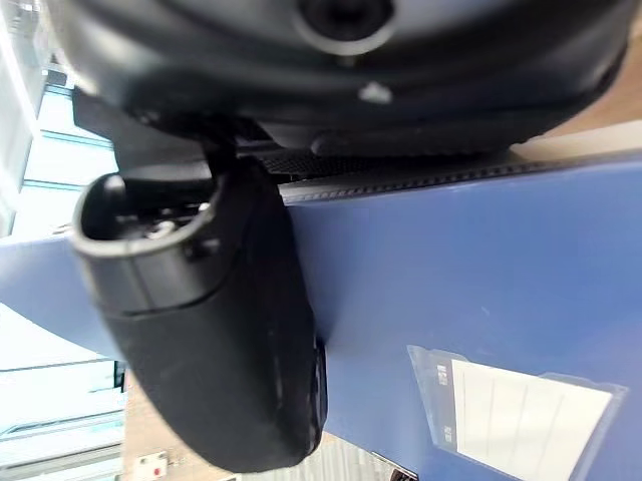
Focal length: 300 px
Give me the depth of the surface at [244, 187]. I need it in centimetres. Answer: 6.2
Which has the lower depth value, the surface at [277, 409] or the surface at [18, 251]? Answer: surface at [277, 409]
Guess how far the blue cover located at [482, 272] is from the lens. I need it in centimetres. Answer: 6.4
Please estimate how far the blue cover located at [482, 272] lies from the surface at [205, 459]. I need it in centimetres. Answer: 8.1
